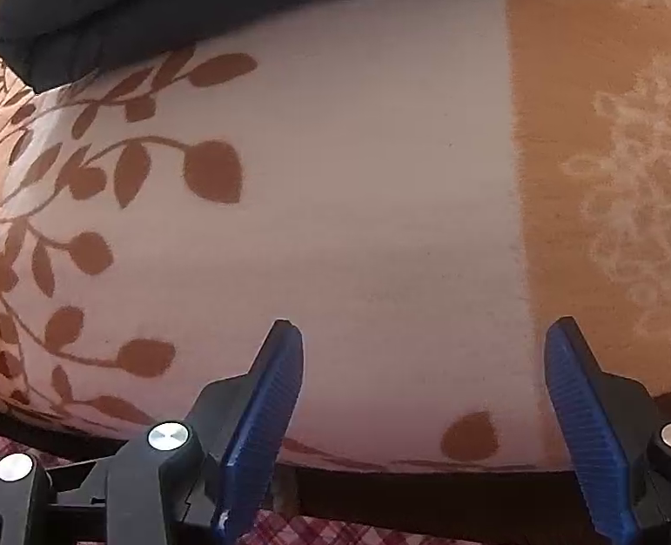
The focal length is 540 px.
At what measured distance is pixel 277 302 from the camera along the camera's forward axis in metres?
0.165

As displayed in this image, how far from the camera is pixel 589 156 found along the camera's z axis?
130mm

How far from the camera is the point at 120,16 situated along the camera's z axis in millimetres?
204

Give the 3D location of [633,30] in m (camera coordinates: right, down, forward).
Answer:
(0.091, -0.074, 0.135)

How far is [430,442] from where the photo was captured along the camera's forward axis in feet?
0.524

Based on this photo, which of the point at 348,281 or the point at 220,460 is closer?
the point at 220,460

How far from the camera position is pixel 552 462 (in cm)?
15.1

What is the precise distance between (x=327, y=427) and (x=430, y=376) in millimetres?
42

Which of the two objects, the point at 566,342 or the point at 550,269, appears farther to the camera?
the point at 550,269

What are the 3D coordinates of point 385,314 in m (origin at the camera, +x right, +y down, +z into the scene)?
(0.014, 0.012, 0.151)

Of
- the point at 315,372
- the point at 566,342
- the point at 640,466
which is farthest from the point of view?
the point at 315,372

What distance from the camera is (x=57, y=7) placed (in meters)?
0.196

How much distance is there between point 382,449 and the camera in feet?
0.556

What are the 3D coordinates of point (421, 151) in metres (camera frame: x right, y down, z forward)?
(0.025, -0.035, 0.153)

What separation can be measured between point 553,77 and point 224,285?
123 millimetres

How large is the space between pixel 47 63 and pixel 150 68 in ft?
0.191

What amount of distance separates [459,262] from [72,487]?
0.109m

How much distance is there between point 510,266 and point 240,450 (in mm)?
88

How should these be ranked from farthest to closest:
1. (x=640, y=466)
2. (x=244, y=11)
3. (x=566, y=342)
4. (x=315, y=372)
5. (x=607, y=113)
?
(x=244, y=11) > (x=315, y=372) > (x=607, y=113) > (x=566, y=342) > (x=640, y=466)

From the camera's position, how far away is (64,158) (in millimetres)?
233

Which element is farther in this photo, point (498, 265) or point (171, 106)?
point (171, 106)

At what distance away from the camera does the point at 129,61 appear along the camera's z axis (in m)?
0.235

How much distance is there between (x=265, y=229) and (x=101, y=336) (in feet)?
0.312
